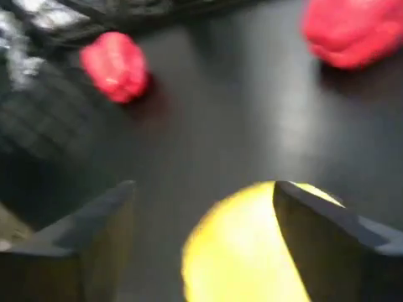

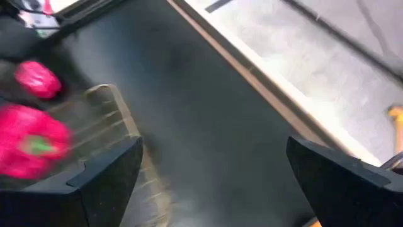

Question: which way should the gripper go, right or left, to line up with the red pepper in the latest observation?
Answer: Left

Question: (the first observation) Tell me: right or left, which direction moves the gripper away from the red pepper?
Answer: Left

